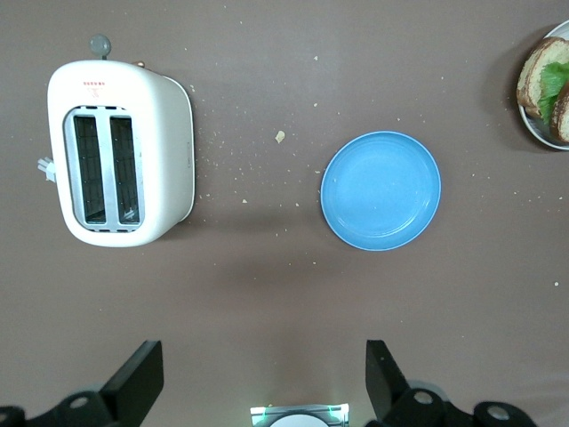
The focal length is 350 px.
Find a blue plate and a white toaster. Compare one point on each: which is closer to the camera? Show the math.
Blue plate: at (380, 195), depth ≈ 58.1 cm
White toaster: at (121, 131), depth ≈ 42.1 cm
Depths: 42.1 < 58.1
Answer: white toaster
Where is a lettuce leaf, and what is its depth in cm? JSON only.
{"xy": [549, 92], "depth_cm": 50.4}
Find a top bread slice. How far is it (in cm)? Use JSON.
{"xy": [552, 49], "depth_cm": 49.5}
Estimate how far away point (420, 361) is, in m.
0.666
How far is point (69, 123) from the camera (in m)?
0.394
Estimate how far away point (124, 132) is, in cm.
42.5
